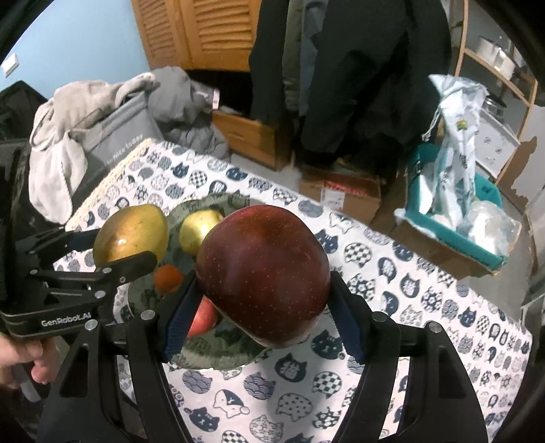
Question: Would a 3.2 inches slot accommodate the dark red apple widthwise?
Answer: Yes.

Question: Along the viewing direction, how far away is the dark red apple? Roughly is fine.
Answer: 3 inches.

